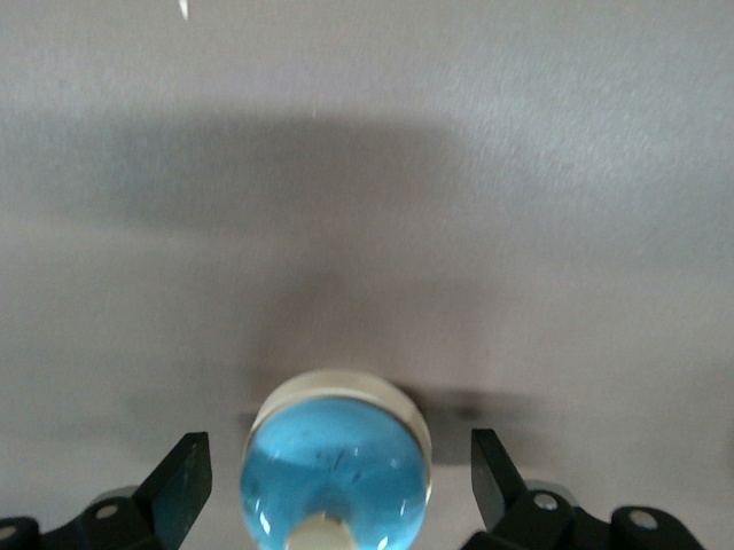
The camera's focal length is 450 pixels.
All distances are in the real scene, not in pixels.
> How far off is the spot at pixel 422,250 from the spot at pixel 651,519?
8.5 cm
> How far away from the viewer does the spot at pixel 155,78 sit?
12.6 cm
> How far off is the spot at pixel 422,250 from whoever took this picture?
13.4 cm
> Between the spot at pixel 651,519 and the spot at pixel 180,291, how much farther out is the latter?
5.0 cm
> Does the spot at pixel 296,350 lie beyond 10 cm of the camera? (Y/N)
Y
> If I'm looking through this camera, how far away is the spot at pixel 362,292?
13.9 cm
